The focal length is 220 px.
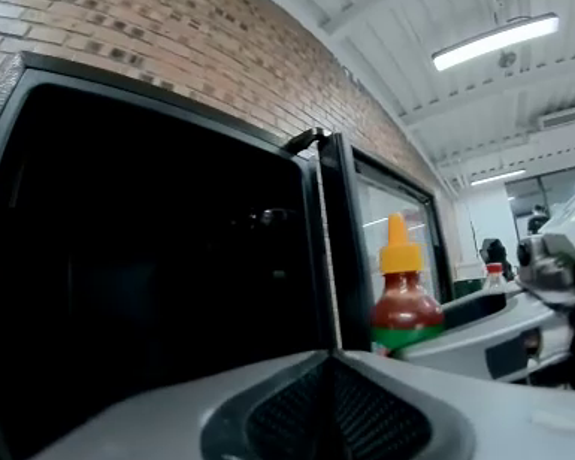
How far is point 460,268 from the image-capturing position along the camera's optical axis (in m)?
2.979

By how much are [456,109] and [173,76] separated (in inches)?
122.32

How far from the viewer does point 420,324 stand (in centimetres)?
12.3

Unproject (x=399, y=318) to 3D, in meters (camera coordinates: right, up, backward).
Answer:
(0.073, -0.059, -0.131)

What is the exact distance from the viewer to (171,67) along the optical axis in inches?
23.59

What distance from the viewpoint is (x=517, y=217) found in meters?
2.676

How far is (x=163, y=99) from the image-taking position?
0.202 m

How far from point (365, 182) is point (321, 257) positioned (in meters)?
0.151

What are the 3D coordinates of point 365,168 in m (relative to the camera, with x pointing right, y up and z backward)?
(0.120, 0.099, -0.335)

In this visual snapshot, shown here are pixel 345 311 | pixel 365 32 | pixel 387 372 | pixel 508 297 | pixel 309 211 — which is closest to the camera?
pixel 387 372

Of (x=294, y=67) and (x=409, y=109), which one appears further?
(x=409, y=109)

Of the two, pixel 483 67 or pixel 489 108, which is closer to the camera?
pixel 483 67

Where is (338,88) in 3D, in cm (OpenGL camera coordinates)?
(31.2, 94.5, -135.0)

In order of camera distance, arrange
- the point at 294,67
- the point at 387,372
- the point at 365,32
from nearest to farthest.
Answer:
the point at 387,372 < the point at 294,67 < the point at 365,32

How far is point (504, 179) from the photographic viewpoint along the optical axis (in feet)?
9.363

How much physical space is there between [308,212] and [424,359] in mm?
236

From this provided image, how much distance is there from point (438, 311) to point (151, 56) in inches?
35.23

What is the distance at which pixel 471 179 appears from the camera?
322.9 centimetres

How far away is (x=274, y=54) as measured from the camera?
95.8cm

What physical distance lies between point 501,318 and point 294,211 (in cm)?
26.5

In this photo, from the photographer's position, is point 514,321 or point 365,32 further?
point 365,32

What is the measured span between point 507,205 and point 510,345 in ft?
14.766

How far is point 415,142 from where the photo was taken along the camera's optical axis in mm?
2702
